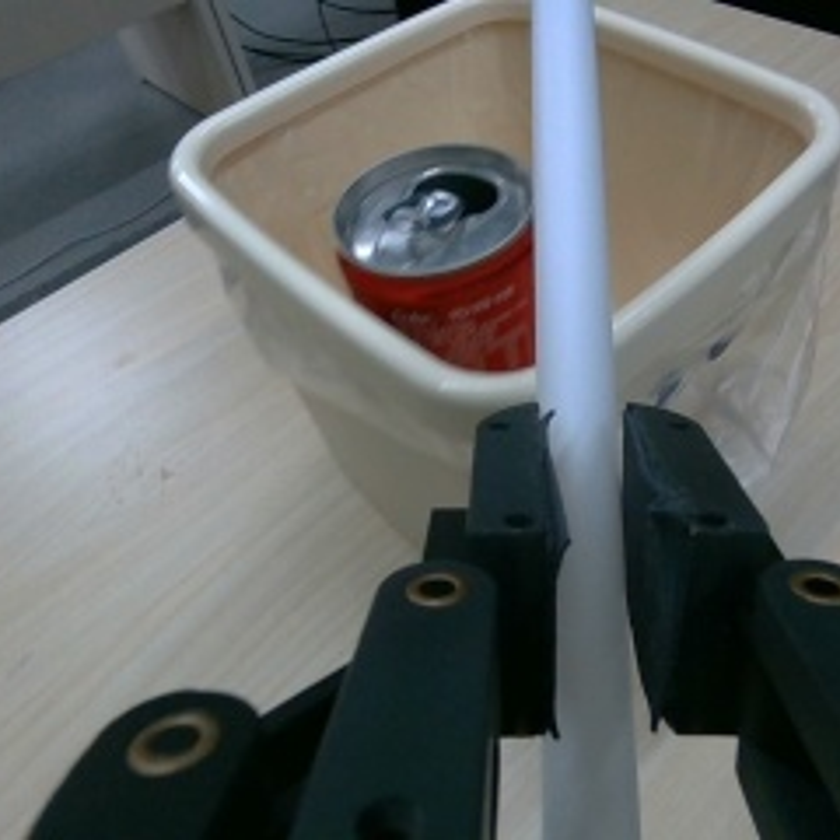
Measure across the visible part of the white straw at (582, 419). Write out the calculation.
Actual size ≈ 1.0 cm
Edges: (547, 420), (620, 419)
Size in the image = sqrt((620 - 547)^2 + (420 - 419)^2) = 73 px
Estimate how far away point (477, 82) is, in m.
0.30
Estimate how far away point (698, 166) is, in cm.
27.1
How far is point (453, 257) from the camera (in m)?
0.19
